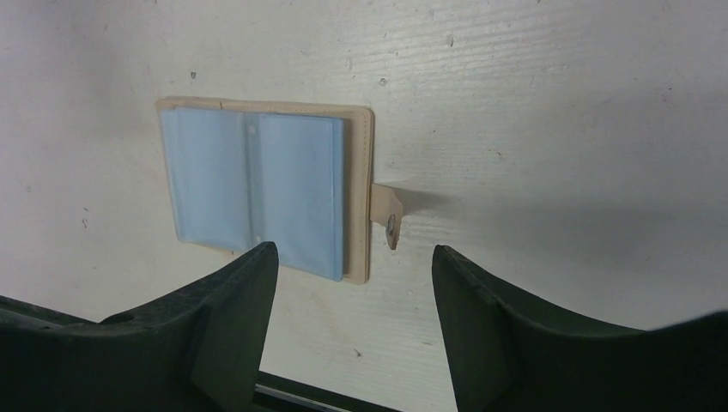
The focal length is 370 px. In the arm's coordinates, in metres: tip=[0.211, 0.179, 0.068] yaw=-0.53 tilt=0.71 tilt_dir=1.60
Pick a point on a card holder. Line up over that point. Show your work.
Card holder: at (256, 162)
Going straight down, the gripper lands at: (401, 210)
Offset right in the image ≈ -0.094 m
Offset up in the image ≈ 0.019 m
Image right, in the arm's axes = (cos(yaw), sin(yaw)) = (cos(-0.53), sin(-0.53)) = (0.863, -0.506)
Image up, in the arm's axes = (-sin(yaw), cos(yaw)) = (0.506, 0.863)
Move = offset right * image right + offset up * image up = -0.094 * (0.863, -0.506) + 0.019 * (0.506, 0.863) = (-0.072, 0.064) m
Goal = tip + move = (0.211, 0.179) + (-0.072, 0.064) = (0.139, 0.243) m
Distance to move = sqrt((-0.072)^2 + 0.064^2) = 0.096 m
Lined up before moving (within 0.02 m)? 0.096 >= 0.02, so no
